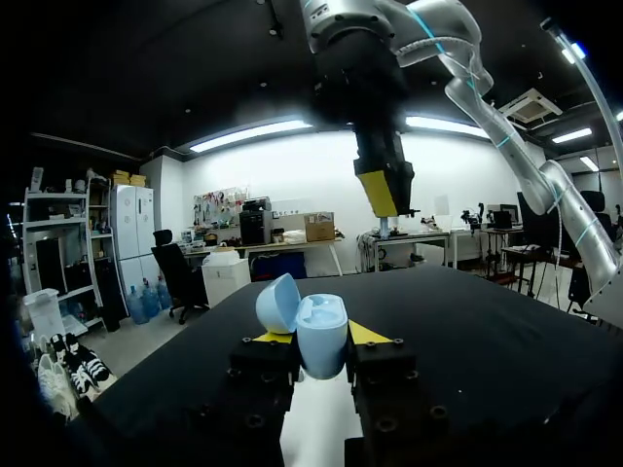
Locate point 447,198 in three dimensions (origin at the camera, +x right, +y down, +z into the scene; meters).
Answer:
(1.694, -0.644, 2.460)

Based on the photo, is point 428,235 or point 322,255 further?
point 322,255

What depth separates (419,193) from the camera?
291.6cm

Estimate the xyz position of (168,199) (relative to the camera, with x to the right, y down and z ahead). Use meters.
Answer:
(-2.766, -0.797, 2.784)

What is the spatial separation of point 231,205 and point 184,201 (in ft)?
3.774

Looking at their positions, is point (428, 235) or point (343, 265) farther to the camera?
point (343, 265)

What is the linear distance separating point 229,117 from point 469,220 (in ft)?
13.271

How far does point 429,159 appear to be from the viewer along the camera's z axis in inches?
113.52

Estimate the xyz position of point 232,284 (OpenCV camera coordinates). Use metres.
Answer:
(-1.006, 0.425, 2.020)

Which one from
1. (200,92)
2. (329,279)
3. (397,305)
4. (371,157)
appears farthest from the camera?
(200,92)

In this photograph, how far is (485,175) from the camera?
110.69 inches

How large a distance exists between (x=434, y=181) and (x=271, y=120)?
108.04 inches

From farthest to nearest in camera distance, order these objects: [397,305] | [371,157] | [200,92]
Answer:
1. [200,92]
2. [397,305]
3. [371,157]

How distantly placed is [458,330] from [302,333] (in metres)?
0.275

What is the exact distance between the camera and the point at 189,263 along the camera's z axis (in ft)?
9.842

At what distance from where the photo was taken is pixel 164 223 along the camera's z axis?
8.800ft

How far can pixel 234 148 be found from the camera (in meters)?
3.094

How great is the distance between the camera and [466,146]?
9.274ft

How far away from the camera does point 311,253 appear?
10.057 ft

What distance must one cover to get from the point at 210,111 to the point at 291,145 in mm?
1633

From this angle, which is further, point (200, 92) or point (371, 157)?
point (200, 92)

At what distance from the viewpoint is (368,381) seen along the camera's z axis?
6.3cm

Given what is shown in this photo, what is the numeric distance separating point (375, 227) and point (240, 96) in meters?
3.023
